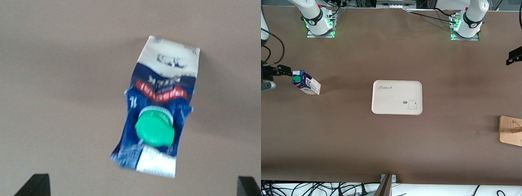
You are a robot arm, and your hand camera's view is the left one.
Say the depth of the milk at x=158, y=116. Close to 0.268 m.
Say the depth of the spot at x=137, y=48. Close to 0.454 m.
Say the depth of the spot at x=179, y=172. Close to 0.532 m.
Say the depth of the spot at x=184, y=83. Close to 0.313 m.
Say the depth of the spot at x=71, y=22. Close to 0.459 m.
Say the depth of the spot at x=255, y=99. Close to 0.450 m.
